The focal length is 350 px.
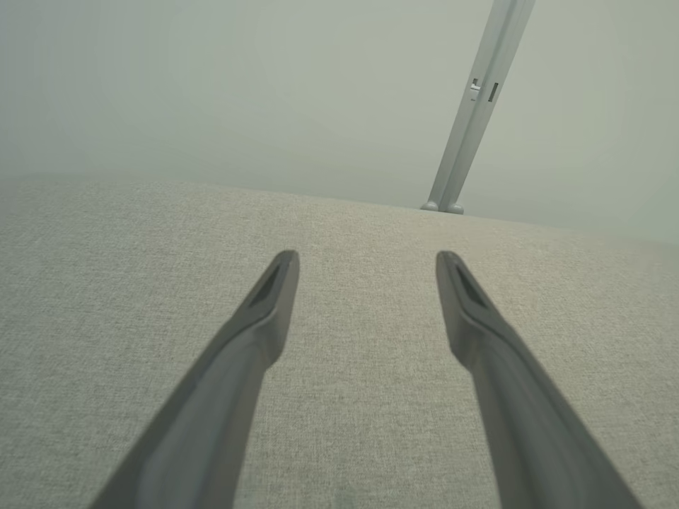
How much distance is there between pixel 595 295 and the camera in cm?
32.7

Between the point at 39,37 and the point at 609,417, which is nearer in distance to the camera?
the point at 609,417

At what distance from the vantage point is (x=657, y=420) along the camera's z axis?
0.222m

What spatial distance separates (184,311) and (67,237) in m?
0.139

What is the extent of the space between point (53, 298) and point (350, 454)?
217 millimetres

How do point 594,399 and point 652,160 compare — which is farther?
point 652,160

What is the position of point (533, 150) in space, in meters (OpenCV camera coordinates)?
(0.417, -0.224, 0.707)

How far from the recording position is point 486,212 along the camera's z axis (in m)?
0.791

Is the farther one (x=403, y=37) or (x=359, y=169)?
(x=359, y=169)

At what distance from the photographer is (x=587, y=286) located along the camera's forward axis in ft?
1.108

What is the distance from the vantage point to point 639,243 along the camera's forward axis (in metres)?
0.478

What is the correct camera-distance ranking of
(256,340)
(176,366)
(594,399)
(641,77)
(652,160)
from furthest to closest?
1. (652,160)
2. (641,77)
3. (594,399)
4. (176,366)
5. (256,340)

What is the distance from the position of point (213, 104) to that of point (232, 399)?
2.170ft

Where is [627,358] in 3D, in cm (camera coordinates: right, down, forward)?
(23.3, 8.4, 26.4)

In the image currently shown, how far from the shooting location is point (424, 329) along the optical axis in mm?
257

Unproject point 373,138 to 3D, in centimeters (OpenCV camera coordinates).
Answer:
(6.9, -23.1, 67.1)

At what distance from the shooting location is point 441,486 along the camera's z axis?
0.579 ft

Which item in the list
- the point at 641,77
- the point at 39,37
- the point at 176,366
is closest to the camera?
the point at 176,366

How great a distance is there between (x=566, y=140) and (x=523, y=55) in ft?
0.713

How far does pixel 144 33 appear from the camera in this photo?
548mm

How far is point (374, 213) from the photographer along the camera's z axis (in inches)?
16.18

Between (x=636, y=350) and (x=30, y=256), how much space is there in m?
0.490

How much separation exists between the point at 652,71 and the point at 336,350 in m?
0.855
